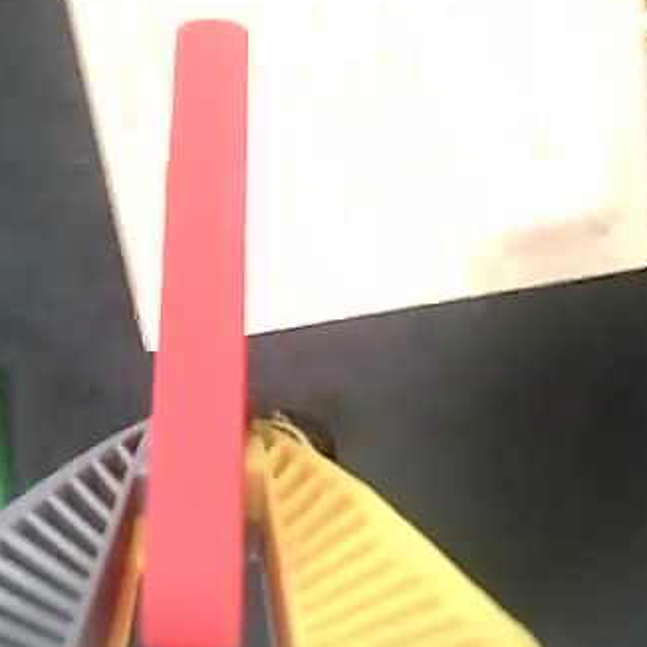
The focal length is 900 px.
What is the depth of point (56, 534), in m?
0.10
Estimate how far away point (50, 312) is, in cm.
22.6
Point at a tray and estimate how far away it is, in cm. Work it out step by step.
Position in the image: (407, 62)
Edge pixels: (88, 96), (646, 66)
Span in the image = √((646 - 88)² + (96 - 66)²) = 559 px
Physical span ≈ 12.1 cm
Depth = focal length · physical span / span in the image = 900 · 12.1 / 559 = 19.5 cm
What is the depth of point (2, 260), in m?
0.22
